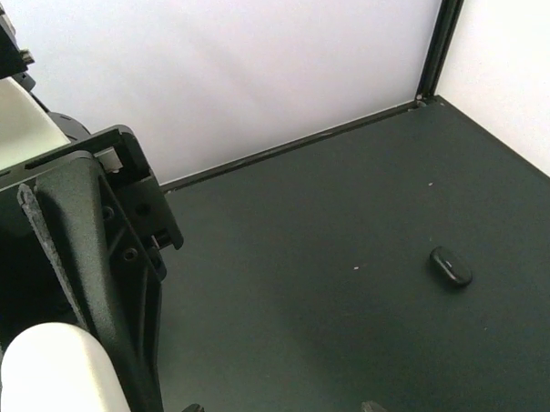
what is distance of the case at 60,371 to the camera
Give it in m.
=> Approximately 0.091 meters.
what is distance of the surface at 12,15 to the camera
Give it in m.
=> Approximately 0.481 meters.
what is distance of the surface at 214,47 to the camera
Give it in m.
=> Approximately 0.628 meters.
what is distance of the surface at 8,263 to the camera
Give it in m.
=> Approximately 0.126 meters.
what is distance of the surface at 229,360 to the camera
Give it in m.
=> Approximately 0.497 meters.
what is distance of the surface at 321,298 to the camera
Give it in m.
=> Approximately 0.550 meters.
